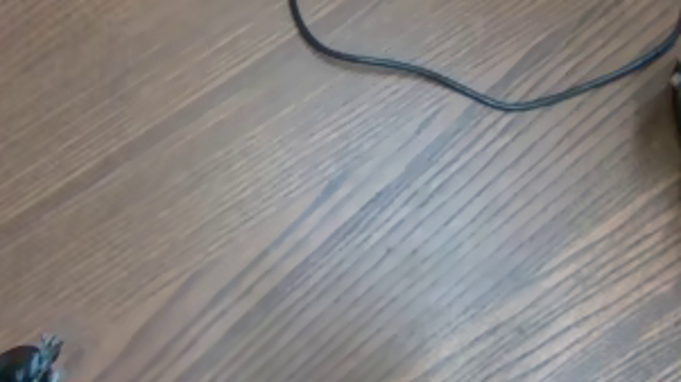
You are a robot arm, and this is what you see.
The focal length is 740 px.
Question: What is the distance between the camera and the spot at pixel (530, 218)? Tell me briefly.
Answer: Roughly 45 cm.

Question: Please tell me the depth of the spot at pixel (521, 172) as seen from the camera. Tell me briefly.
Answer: Around 46 cm.

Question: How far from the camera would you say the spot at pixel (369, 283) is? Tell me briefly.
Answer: Approximately 45 cm.

